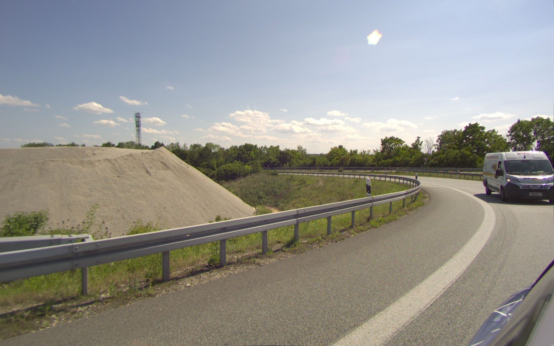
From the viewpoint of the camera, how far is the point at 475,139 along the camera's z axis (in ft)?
197

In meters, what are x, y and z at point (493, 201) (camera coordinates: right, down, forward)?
(10.58, 1.48, 13.78)

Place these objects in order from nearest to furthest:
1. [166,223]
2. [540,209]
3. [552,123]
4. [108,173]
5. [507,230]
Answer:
[507,230] → [540,209] → [166,223] → [108,173] → [552,123]

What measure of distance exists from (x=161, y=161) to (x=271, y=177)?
27813 millimetres

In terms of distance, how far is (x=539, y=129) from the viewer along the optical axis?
4852 cm

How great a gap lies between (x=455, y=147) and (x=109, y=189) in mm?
66737

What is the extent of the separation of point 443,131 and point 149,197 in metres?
68.0

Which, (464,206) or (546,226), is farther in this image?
(464,206)

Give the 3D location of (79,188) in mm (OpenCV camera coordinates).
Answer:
(-17791, 1636, 26348)

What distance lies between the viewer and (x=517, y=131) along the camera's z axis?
52.3 meters

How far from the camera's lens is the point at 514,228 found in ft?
24.5

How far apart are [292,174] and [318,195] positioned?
94.9 feet

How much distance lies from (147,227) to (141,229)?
53 cm

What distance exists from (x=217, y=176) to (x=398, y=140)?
50.2 metres

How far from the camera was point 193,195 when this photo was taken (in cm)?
3322

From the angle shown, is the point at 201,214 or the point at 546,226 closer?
the point at 546,226

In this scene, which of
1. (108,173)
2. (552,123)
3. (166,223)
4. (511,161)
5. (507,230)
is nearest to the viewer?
(507,230)

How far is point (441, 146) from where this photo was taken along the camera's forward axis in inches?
2657

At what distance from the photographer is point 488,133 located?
5937 centimetres

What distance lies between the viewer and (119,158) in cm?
3178

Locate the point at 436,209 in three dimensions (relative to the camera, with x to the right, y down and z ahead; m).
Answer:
(6.71, 1.55, 11.73)

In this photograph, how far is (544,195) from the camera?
505 inches
